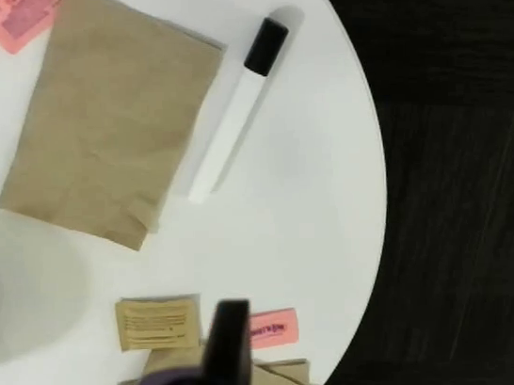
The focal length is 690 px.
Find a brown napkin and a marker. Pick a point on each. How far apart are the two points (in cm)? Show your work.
Brown napkin: at (130, 70), depth ≈ 46.6 cm
Marker: at (272, 35), depth ≈ 46.0 cm
Offset in the image plane ≈ 9.9 cm
Depth offset = 46.6 − 46.0 = 0.6 cm
Distance = √(offset in the image plane² + depth offset²) = √(9.9² + 0.6²) = 9.9 cm
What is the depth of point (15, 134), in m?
0.475
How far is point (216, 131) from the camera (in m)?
0.498
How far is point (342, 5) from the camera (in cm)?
114.3
